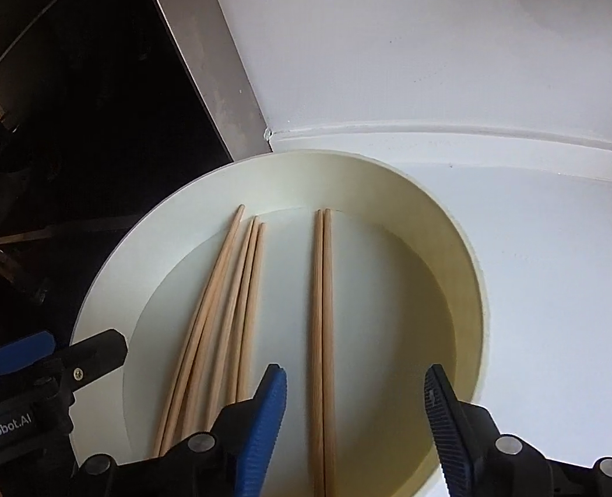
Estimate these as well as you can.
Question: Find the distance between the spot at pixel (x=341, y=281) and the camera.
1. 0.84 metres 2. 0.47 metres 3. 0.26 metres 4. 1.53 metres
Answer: 3. 0.26 metres

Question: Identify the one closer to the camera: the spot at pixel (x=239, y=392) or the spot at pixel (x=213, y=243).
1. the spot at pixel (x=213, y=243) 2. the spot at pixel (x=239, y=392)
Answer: 2. the spot at pixel (x=239, y=392)

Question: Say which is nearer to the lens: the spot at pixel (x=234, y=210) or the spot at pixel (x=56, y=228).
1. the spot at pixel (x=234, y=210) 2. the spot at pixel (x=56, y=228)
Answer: 1. the spot at pixel (x=234, y=210)

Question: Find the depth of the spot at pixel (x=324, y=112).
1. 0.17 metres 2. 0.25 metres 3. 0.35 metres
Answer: 3. 0.35 metres

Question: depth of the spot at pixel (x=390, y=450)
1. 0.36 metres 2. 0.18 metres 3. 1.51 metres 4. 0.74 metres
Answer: 2. 0.18 metres

